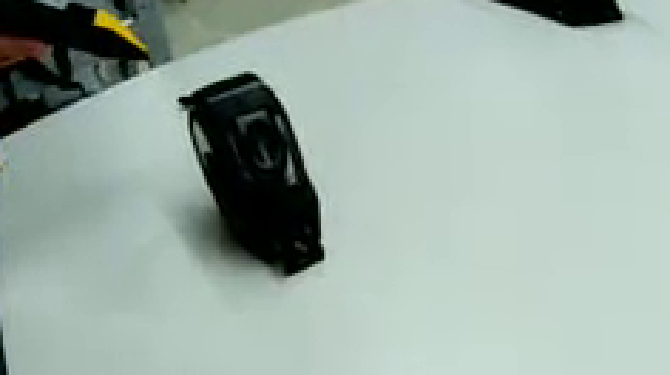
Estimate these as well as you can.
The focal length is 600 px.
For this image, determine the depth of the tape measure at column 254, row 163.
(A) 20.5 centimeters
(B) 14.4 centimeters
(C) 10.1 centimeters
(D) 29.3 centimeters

(D)

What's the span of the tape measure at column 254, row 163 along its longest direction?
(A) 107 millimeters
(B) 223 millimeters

(A)

